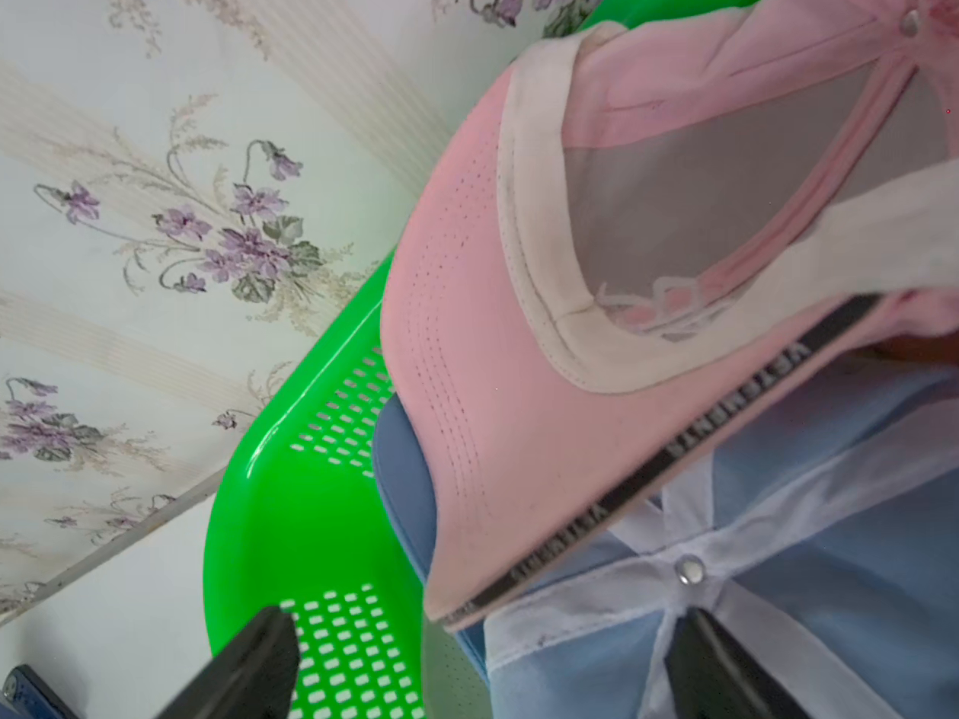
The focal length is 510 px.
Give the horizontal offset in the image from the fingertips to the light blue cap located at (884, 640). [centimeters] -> 8.6 centimeters right
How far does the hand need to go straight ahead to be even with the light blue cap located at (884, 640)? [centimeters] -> roughly 0.8 centimeters
